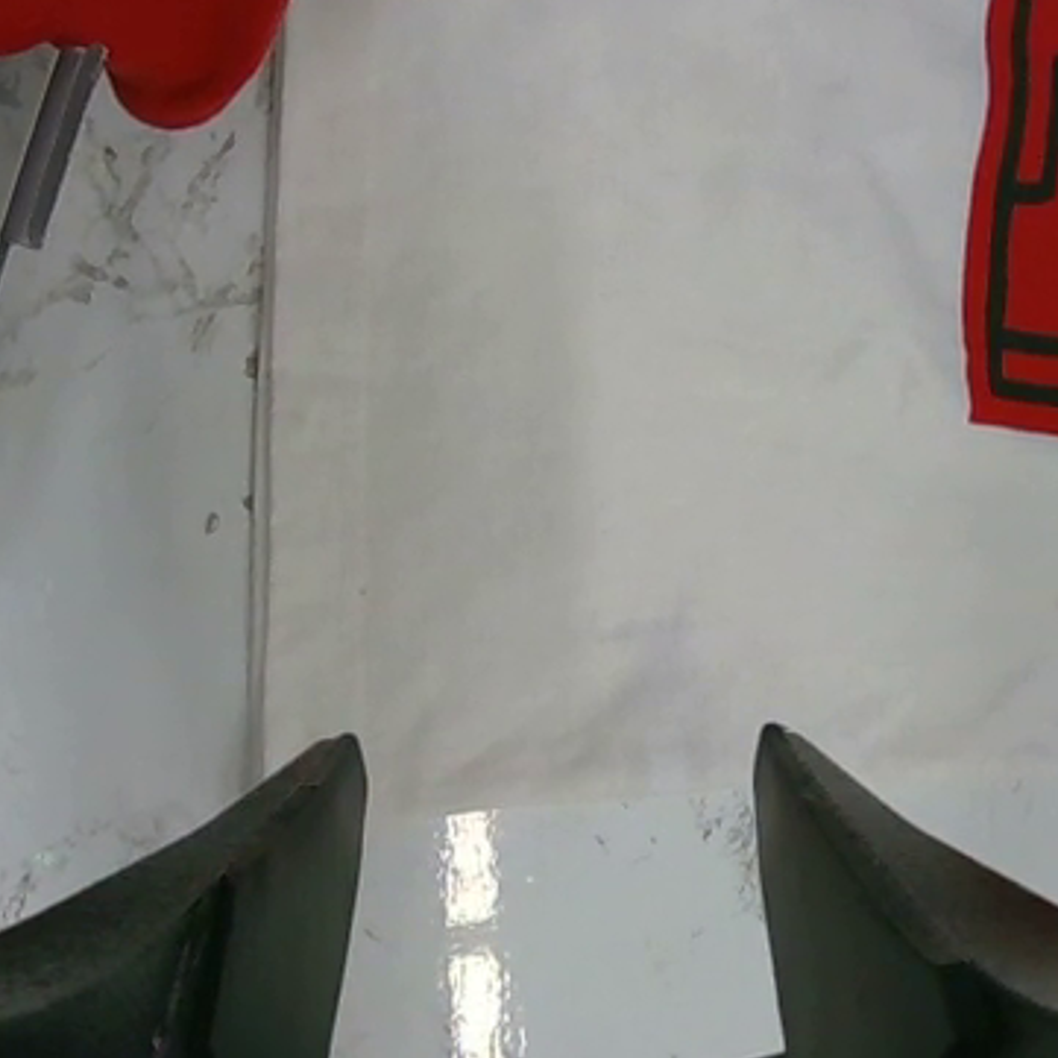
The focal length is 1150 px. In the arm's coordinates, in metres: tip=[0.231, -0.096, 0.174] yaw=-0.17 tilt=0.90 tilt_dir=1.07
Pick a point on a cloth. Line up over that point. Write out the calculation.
Cloth: at (640, 479)
Spot straight below the gripper: (324, 664)
Error right in the picture ~ 0.092 m
Error up in the picture ~ 0.050 m
Picture right, in the arm's axes = (cos(yaw), sin(yaw)) = (cos(-0.17), sin(-0.17)) = (0.986, -0.169)
Picture up, in the arm's axes = (-sin(yaw), cos(yaw)) = (0.169, 0.986)
Move = error right * picture right + error up * picture up = 0.092 * (0.986, -0.169) + 0.050 * (0.169, 0.986) = (0.099, 0.034) m
Target = tip + move = (0.231, -0.096) + (0.099, 0.034) = (0.330, -0.062) m
Distance to move = sqrt(0.099**2 + 0.034**2) = 0.105 m
Lined up before the move (within 0.02 m)? 0.105 >= 0.02, so no
